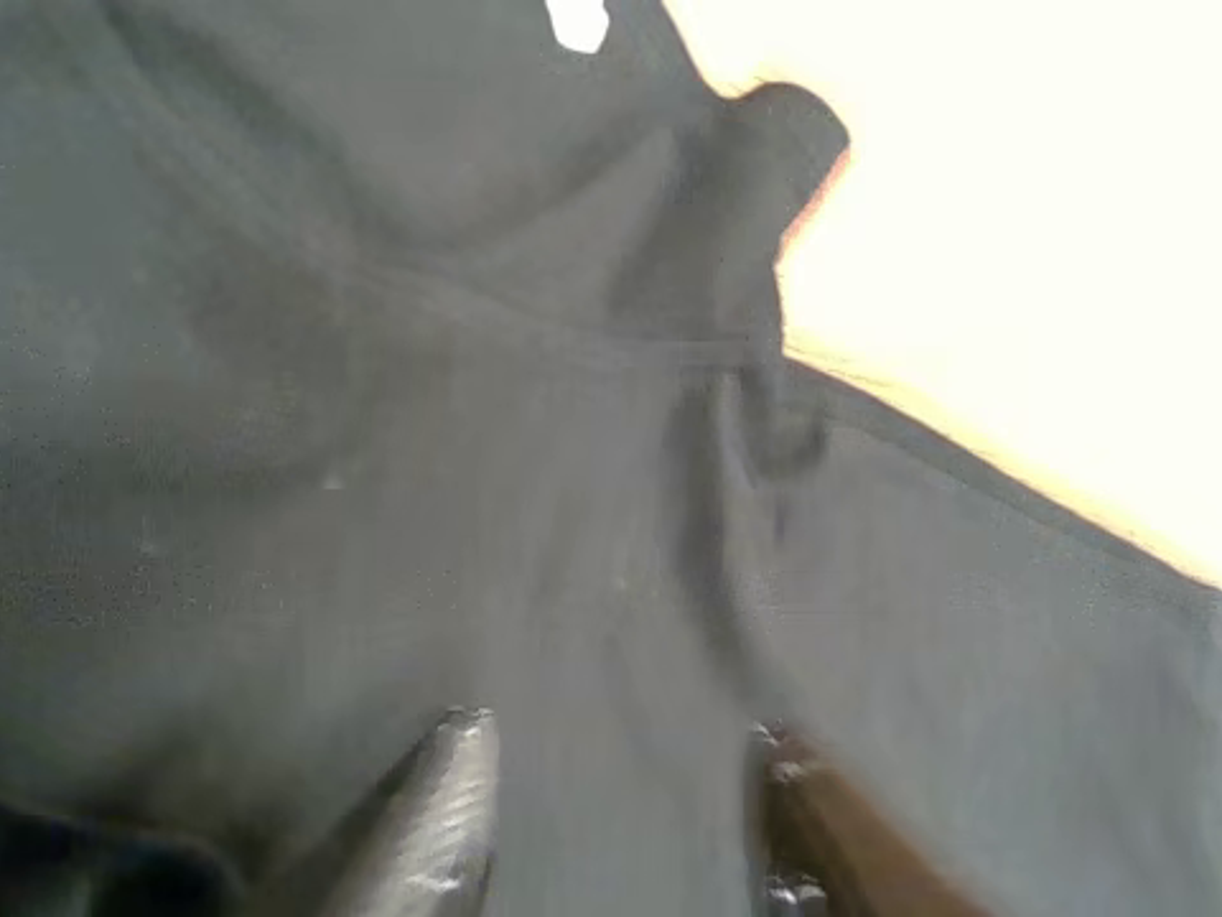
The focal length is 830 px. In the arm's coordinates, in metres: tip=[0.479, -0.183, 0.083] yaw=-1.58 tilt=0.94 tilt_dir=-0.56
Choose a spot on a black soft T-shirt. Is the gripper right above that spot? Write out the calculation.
Black soft T-shirt: at (324, 441)
Spot straight below the gripper: (357, 733)
Gap right in the image ≈ -0.014 m
Gap up in the image ≈ 0.058 m
Image right, in the arm's axes = (cos(yaw), sin(yaw)) = (cos(-1.58), sin(-1.58)) = (-0.009, -1.000)
Image up, in the arm's axes = (-sin(yaw), cos(yaw)) = (1.000, -0.009)
Move = gap right · image right + gap up · image up = -0.014 · (-0.009, -1.000) + 0.058 · (1.000, -0.009) = (0.058, 0.013) m
Target = tip + move = (0.479, -0.183) + (0.058, 0.013) = (0.537, -0.170) m
Distance to move = √(0.058² + 0.013²) = 0.059 m
Lined up (within 0.02 m)? 0.059 ≥ 0.02, so no
